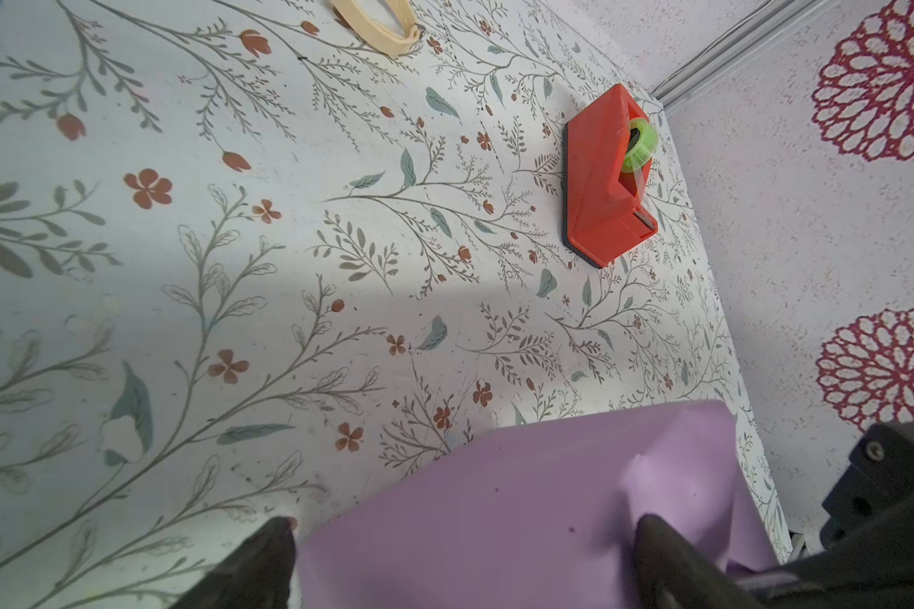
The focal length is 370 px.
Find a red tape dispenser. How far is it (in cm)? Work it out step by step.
Position in the image: (609, 135)
Opposite edges: (565, 175), (647, 176)
Size in pixels = √((647 - 565)² + (176 - 175)²) = 82 px
True size ≈ 7.8 cm
Depth = focal length · true size / size in pixels = 370 · 7.8 / 82 = 35.2 cm
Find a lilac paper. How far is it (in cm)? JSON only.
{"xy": [503, 550], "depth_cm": 8.9}
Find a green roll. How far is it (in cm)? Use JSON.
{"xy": [642, 147], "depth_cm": 34.3}
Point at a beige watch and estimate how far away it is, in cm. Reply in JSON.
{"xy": [393, 44], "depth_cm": 25.6}
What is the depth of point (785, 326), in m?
0.586
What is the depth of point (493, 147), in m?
0.321
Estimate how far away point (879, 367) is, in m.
0.512
